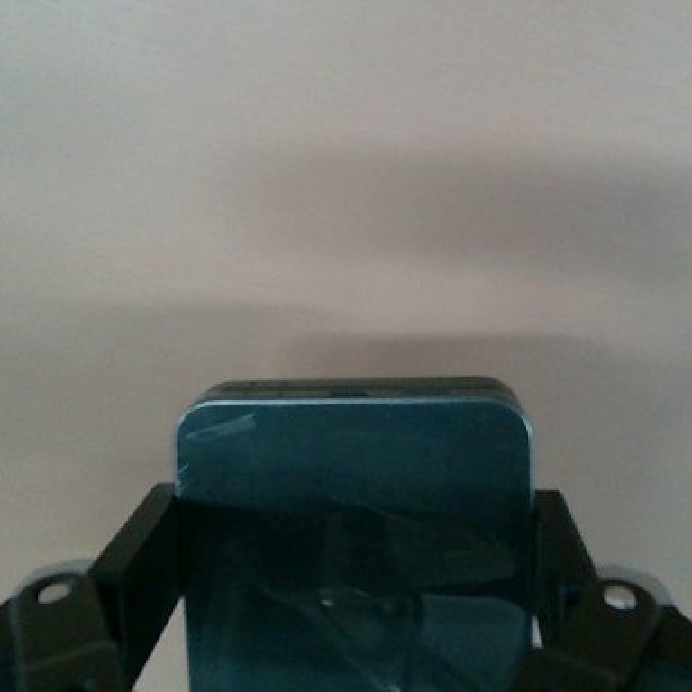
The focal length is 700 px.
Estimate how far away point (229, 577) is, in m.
0.139
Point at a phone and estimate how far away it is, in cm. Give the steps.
Location: (359, 510)
Endpoints: (188, 534), (532, 534)
Size in the image = 532 - 188 = 344 px
Actual size ≈ 6.8 cm
Distance = focal length * actual size / size in the image = 700 * 6.8 / 344 = 13.8 cm
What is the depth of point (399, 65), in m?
0.196
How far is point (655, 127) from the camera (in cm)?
20.3
